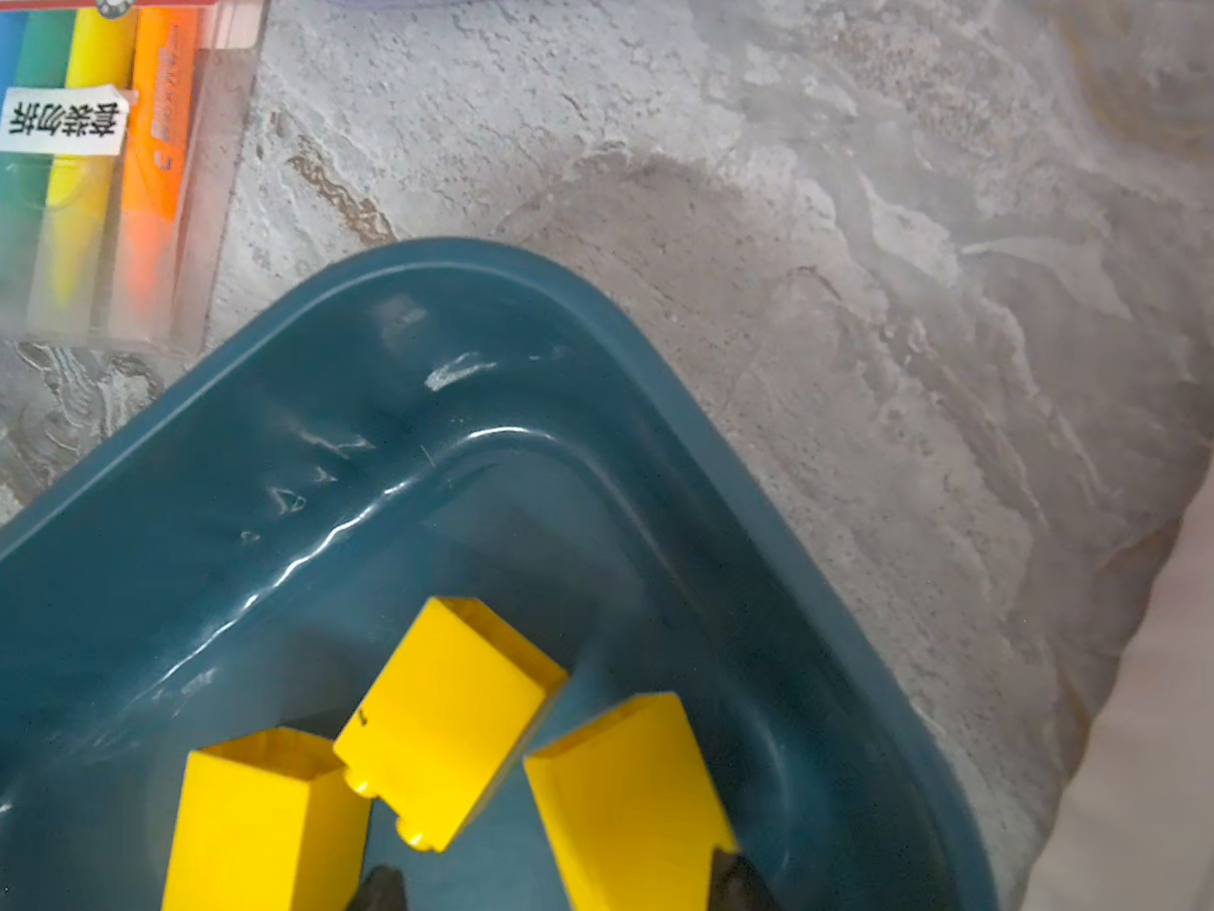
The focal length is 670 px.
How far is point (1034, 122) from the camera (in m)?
0.16
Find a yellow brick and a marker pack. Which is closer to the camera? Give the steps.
Yellow brick: pixel (621, 832), depth: about 12.9 cm
Marker pack: pixel (78, 136), depth: about 20.1 cm
Depths: 12.9 < 20.1
Closer: yellow brick
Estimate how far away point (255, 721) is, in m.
0.18
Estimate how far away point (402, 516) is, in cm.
17.9
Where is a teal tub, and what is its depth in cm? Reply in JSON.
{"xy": [47, 572], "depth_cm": 13.9}
